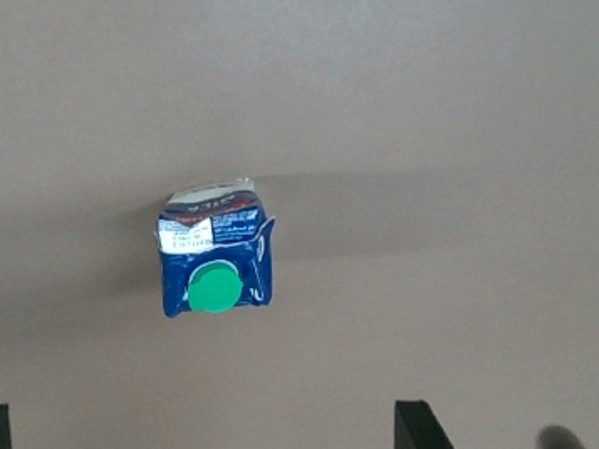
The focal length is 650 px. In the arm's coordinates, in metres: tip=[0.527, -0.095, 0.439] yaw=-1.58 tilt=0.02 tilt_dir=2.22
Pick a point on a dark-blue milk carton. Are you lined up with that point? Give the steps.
Dark-blue milk carton: at (213, 232)
Spot straight below the gripper: (232, 221)
Error right in the picture ≈ -0.011 m
Error up in the picture ≈ -0.006 m
Picture right, in the arm's axes = (cos(yaw), sin(yaw)) = (cos(-1.58), sin(-1.58)) = (-0.009, -1.000)
Picture up, in the arm's axes = (-sin(yaw), cos(yaw)) = (1.000, -0.009)
Move = error right · picture right + error up · picture up = -0.011 · (-0.009, -1.000) + (-0.006) · (1.000, -0.009) = (-0.006, 0.011) m
Goal = tip + move = (0.527, -0.095) + (-0.006, 0.011) = (0.521, -0.084) m
Distance to move = √((-0.006)² + 0.011²) = 0.013 m
Lined up (within 0.02 m)? 0.013 < 0.02, so yes
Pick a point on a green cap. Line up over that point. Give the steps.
Green cap: at (213, 282)
Spot straight below the gripper: (232, 221)
Error right in the picture ≈ -0.012 m
Error up in the picture ≈ -0.037 m
Picture right, in the arm's axes = (cos(yaw), sin(yaw)) = (cos(-1.58), sin(-1.58)) = (-0.009, -1.000)
Picture up, in the arm's axes = (-sin(yaw), cos(yaw)) = (1.000, -0.009)
Move = error right · picture right + error up · picture up = -0.012 · (-0.009, -1.000) + (-0.037) · (1.000, -0.009) = (-0.037, 0.012) m
Goal = tip + move = (0.527, -0.095) + (-0.037, 0.012) = (0.490, -0.083) m
Distance to move = √((-0.037)² + 0.012²) = 0.039 m
Lined up to begin with (within 0.02 m)? 0.039 ≥ 0.02, so no
